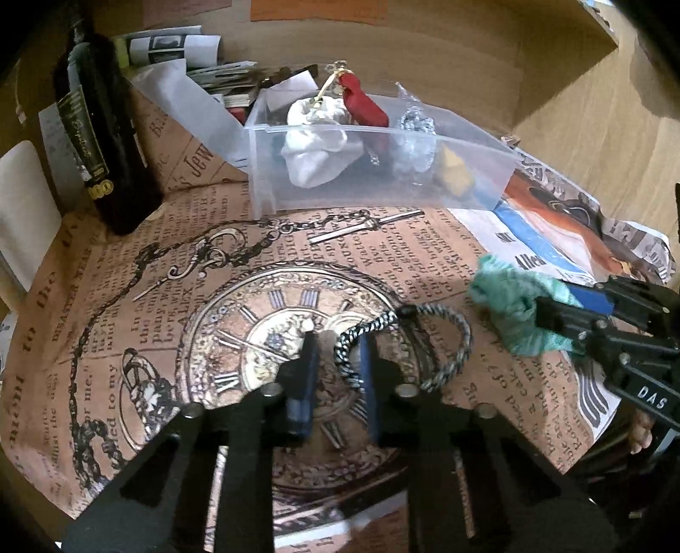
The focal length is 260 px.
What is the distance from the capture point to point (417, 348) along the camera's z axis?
0.130 meters

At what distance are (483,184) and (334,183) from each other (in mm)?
149

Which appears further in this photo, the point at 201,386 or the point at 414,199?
the point at 414,199

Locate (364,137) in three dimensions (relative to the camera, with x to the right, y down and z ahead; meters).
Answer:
(0.017, -0.097, 0.166)

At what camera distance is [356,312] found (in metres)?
0.145

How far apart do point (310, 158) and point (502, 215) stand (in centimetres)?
21.3

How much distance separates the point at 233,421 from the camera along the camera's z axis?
0.061 meters

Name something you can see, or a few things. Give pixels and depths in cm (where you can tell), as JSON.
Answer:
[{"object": "glove", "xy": [509, 306], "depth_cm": 12.0}, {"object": "dark wine bottle", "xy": [101, 127]}]

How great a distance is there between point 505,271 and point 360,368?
0.325 feet

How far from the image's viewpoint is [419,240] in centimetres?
19.9

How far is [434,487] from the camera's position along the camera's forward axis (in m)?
0.041

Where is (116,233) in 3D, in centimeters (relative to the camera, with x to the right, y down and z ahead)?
(-22.7, -4.1, 19.1)

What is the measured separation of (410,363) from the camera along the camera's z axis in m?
0.124

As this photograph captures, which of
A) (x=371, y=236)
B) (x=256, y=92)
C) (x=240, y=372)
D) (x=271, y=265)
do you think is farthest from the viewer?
(x=256, y=92)

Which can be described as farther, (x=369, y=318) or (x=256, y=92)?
(x=256, y=92)

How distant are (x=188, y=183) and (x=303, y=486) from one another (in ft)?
0.864

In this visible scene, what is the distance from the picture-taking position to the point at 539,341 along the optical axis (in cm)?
11.8

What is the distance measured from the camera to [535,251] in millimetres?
202
